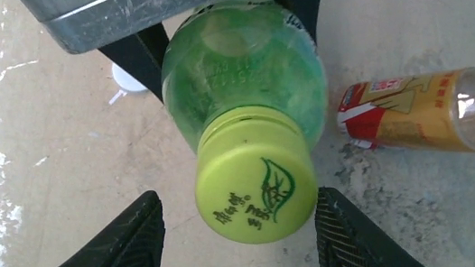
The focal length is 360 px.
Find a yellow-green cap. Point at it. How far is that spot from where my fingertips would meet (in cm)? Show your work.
Where the fingertips would meet: at (240, 207), depth ≈ 9.6 cm
Yellow-green cap: at (256, 174), depth ≈ 8.0 cm
Forward = object depth − fingertip depth = 8.0 − 9.6 = -1.6 cm
Right of the fingertips ≈ 0.3 cm
Down from the fingertips ≈ -1.3 cm
Straight-line distance = √(forward² + right² + down²) = √((-1.6)² + 0.3² + (-1.3)²) = 2.1 cm
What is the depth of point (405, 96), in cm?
29.6
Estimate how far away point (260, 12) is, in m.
0.124
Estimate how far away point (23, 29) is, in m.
0.291
